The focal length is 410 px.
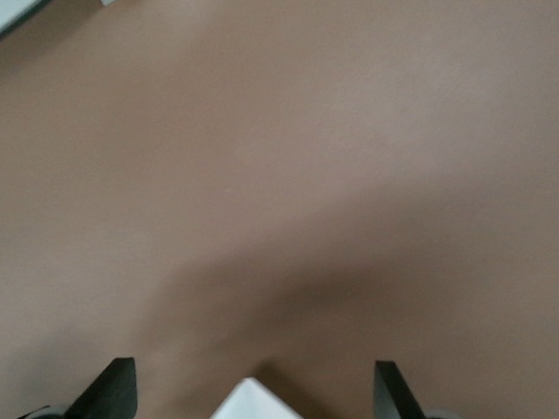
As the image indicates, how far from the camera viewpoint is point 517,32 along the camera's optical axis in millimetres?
358

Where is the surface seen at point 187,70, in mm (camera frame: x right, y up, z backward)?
(-97, 145, -431)

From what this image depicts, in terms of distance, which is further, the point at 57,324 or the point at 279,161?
the point at 57,324

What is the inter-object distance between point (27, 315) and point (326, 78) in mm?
466

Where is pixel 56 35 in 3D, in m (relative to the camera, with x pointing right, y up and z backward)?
(-0.249, 0.195, -0.460)

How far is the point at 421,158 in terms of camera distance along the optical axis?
38.8 centimetres

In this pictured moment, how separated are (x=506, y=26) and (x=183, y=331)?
1.473 feet

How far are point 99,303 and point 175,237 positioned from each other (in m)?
0.134

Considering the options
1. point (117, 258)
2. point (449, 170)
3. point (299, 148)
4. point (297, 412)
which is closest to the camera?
point (449, 170)

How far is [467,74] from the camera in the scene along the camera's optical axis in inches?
14.62

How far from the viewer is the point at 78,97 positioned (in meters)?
0.462

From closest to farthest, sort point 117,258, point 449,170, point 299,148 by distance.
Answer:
1. point 449,170
2. point 299,148
3. point 117,258

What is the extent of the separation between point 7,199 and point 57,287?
12.4 cm

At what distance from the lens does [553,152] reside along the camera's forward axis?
1.187ft

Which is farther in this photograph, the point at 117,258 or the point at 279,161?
the point at 117,258

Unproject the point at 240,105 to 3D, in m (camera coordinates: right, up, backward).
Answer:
(-0.040, 0.107, -0.423)

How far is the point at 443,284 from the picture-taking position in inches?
15.60

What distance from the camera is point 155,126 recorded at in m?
0.445

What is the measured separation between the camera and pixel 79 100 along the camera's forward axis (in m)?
0.462

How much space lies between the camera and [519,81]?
1.188 ft

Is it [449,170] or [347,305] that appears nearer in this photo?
[449,170]

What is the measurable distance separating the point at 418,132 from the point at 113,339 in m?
0.419

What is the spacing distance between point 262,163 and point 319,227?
8.8 cm
